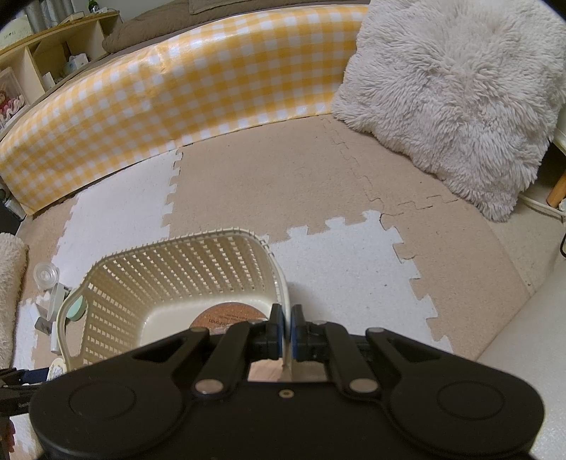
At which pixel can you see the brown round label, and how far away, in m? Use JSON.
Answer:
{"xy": [226, 315], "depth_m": 0.250}

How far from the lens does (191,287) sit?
24.8 cm

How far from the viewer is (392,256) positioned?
279mm

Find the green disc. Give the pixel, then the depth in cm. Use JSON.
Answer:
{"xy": [79, 307], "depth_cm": 27.8}

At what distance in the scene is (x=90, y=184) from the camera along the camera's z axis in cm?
48.4

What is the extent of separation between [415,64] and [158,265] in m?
0.381

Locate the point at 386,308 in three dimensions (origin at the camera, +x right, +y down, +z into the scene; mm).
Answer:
(97, 62, 246)

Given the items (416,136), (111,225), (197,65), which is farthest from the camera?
(111,225)

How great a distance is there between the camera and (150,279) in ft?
0.777

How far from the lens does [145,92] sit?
0.352 m

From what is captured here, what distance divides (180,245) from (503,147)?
36.5cm

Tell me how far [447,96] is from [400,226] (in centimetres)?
18.1

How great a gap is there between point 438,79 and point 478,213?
0.616 feet

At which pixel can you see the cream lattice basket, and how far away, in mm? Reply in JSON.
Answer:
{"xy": [184, 272], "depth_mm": 227}

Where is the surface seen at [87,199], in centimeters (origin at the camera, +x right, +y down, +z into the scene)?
(-44.4, -10.2, 45.0)

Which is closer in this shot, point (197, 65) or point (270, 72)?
point (197, 65)

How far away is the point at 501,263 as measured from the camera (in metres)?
0.248

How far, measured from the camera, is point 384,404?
0.153ft

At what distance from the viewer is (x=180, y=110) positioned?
0.413m

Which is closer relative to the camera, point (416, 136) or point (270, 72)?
point (416, 136)
